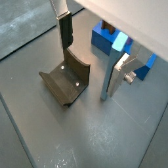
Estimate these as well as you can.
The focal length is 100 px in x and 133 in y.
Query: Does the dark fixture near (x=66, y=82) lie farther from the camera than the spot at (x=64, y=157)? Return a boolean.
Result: true
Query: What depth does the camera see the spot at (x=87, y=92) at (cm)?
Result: About 33.2 centimeters from the camera.
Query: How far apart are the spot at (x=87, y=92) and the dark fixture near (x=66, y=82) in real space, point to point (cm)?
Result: I get 7.4 centimeters.
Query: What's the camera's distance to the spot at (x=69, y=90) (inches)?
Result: The spot at (x=69, y=90) sits about 12.8 inches away.
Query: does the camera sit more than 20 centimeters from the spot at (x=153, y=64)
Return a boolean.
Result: true
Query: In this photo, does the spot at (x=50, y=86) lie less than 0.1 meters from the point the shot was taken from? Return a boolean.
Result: false
